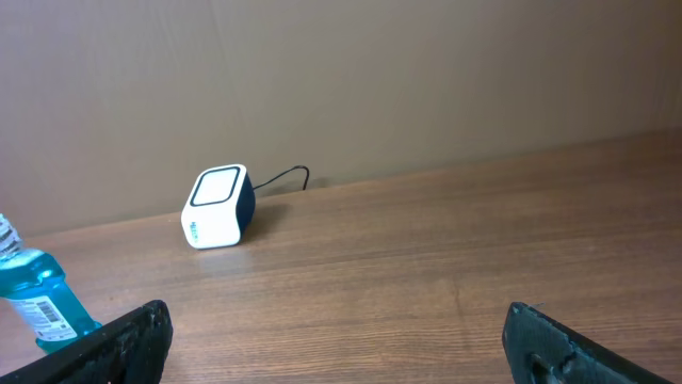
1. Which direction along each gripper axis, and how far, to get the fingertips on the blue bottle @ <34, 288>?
276 mm to the left / 138 mm down / 172 mm forward
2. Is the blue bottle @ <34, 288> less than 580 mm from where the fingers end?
Yep
